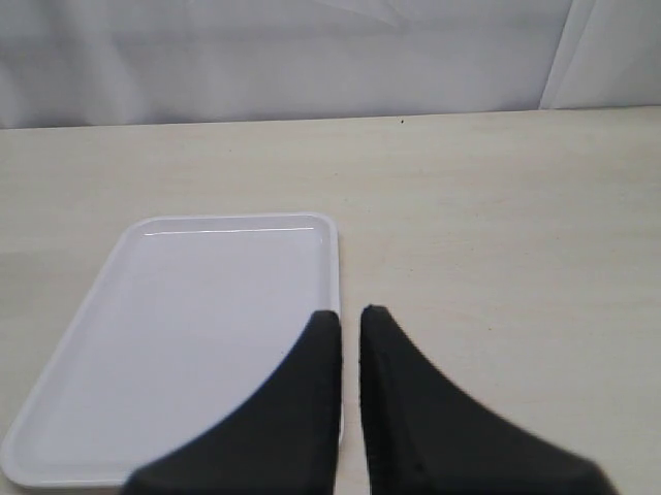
| front-most of pixel (x=276, y=410), pixel (x=457, y=260) | pixel (x=276, y=410) |
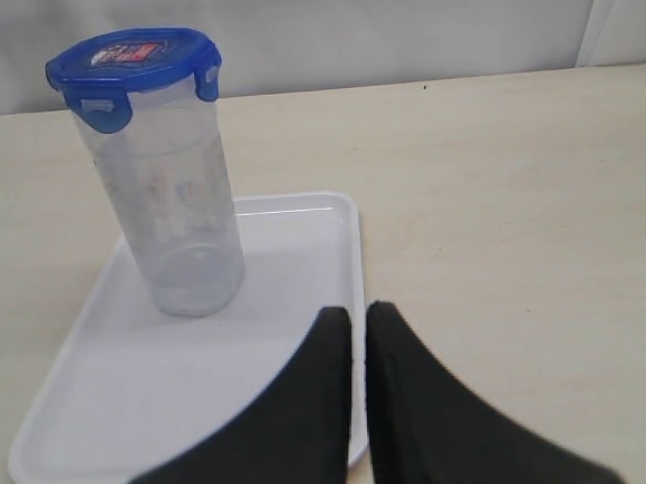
| front-most of pixel (x=350, y=481), pixel (x=367, y=49) | pixel (x=350, y=481) |
